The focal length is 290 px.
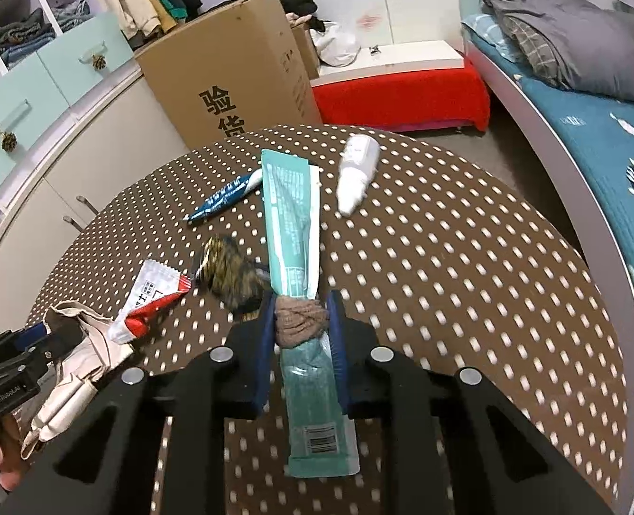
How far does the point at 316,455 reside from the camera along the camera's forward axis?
0.304ft

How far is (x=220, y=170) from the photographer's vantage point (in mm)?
266

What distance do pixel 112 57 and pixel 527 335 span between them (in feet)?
4.005

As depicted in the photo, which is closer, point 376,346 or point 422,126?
point 376,346

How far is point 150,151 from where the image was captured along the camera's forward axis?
2.695 ft

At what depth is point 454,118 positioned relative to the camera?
110.8 centimetres

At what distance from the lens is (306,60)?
1024 mm

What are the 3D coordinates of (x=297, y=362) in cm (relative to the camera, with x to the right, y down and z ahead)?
(-0.8, 4.2, 11.2)

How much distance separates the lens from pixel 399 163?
0.204 m

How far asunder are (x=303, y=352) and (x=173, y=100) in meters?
1.016

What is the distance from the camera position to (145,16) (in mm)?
651

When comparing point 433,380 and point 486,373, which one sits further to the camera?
point 486,373

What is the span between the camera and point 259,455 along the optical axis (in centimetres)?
12.2

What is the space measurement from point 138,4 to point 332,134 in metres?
1.092

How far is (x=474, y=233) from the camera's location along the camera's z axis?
156 millimetres

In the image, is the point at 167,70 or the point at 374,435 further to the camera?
the point at 167,70

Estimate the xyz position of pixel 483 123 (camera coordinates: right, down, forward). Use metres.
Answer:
(0.793, -0.599, 1.097)

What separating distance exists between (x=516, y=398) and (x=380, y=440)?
6.7 centimetres

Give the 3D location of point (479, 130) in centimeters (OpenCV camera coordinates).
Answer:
(78.0, -57.7, 113.5)

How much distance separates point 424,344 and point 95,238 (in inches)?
13.91

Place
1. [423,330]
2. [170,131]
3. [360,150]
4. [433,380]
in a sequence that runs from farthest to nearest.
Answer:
[170,131] > [360,150] > [423,330] > [433,380]

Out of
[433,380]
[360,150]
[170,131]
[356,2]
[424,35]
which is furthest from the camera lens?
[424,35]

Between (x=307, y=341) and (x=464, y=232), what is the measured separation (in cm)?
11.3
